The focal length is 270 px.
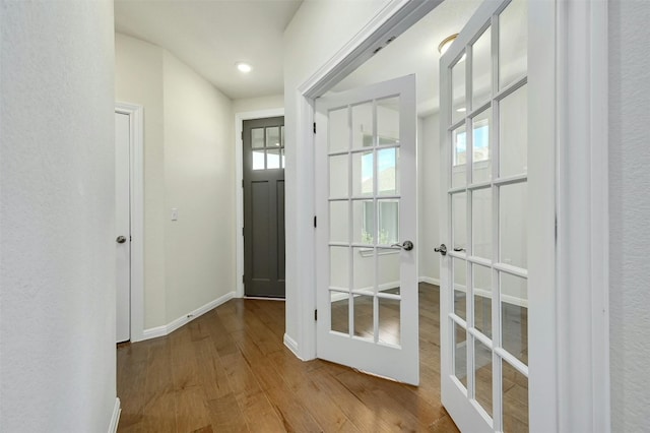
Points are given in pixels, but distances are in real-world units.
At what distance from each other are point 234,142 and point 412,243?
2.88 m

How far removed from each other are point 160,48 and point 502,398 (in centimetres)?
351

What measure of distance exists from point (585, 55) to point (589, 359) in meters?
0.63

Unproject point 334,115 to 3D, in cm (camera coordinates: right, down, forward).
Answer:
(7, -75, 205)

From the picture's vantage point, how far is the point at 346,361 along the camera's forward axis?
1936 millimetres

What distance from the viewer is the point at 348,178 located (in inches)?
76.4

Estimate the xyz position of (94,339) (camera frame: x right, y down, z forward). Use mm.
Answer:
(-898, 482, 1073)

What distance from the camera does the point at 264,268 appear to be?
366 cm

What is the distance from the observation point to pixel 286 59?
2.34 m

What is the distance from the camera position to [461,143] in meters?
1.37

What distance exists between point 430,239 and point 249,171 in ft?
9.63

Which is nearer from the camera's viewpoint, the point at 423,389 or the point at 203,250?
the point at 423,389

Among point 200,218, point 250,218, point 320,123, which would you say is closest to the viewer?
point 320,123

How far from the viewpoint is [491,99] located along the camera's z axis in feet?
3.62

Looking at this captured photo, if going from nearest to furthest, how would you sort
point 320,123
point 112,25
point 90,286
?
point 90,286 < point 112,25 < point 320,123

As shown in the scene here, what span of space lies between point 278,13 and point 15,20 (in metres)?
2.08

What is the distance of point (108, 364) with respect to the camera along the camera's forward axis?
129 cm

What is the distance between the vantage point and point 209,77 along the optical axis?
3158 millimetres

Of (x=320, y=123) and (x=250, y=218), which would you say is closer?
(x=320, y=123)

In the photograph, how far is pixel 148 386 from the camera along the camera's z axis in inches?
69.2

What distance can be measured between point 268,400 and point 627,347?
5.37ft

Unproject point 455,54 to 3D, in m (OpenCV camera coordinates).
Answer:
(0.65, -0.81, 1.37)

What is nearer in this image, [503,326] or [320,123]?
[503,326]
